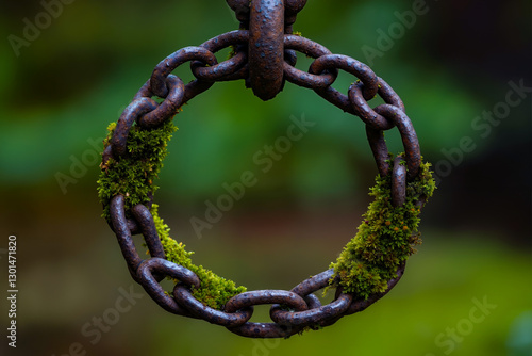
The width across the circular chain loop @ [242, 67] works out to 185 mm.
The z-distance from the camera to the circular chain loop @ [242, 67] is 535 mm.
